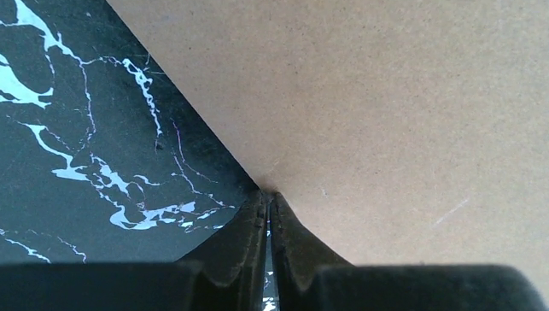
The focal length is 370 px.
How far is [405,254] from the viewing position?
0.192 meters

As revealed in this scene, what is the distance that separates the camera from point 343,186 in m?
0.149

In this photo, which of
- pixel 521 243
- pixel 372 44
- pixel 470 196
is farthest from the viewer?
pixel 521 243

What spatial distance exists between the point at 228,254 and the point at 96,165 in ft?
0.198

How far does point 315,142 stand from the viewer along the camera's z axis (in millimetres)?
129

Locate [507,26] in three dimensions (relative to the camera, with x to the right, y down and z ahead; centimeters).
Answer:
(6.9, -3.8, 10.7)

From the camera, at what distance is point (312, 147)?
131mm

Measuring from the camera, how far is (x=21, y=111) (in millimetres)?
98

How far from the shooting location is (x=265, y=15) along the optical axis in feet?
0.307

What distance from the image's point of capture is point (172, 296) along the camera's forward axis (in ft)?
0.106

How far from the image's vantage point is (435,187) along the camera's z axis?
156 millimetres

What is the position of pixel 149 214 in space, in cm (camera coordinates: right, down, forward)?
(-4.7, 2.2, 13.9)

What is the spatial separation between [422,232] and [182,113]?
131mm

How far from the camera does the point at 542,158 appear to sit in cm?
15.1

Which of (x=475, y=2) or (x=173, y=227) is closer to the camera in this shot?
(x=475, y=2)

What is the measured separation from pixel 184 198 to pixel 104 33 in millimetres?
67

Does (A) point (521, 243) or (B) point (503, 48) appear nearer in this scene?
(B) point (503, 48)

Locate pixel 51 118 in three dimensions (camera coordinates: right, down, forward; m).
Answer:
(-0.062, -0.010, 0.101)

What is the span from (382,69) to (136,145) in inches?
3.13

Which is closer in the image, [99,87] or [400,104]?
[99,87]

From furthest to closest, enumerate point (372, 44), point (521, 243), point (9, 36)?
point (521, 243) > point (372, 44) > point (9, 36)

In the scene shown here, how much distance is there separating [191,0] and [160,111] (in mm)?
36

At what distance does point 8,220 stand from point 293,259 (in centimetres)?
10.3
